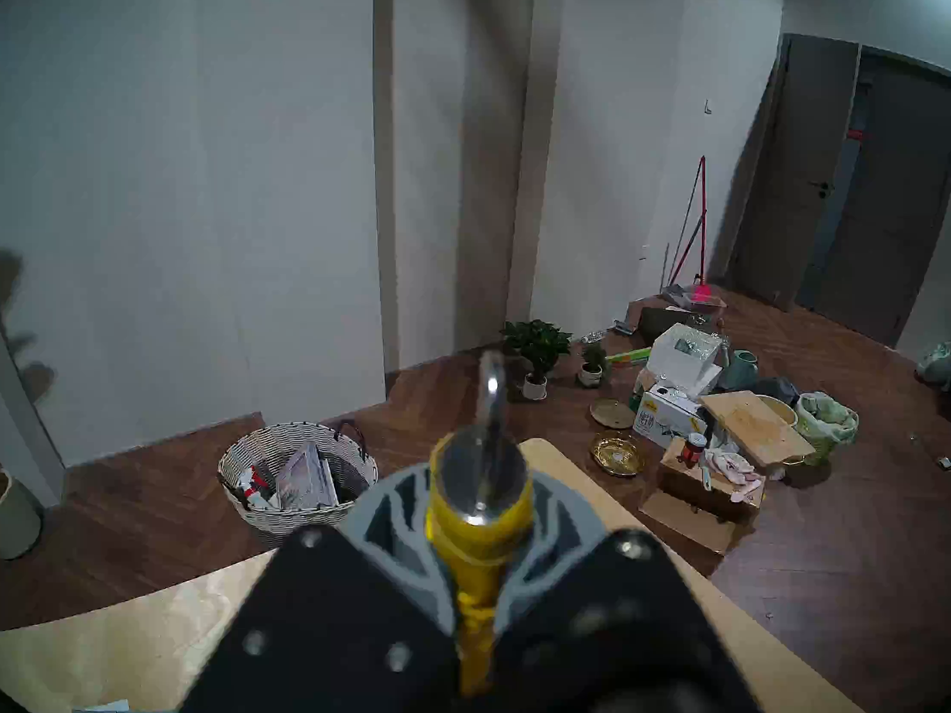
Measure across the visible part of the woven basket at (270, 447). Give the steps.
True size ≈ 35.9 cm
Opposite edges: (225, 493), (371, 457)
Apparent size = √((371 − 225)² + (493 − 457)²) = 150 px
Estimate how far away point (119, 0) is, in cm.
84.9
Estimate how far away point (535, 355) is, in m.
1.867
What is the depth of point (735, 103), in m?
2.663
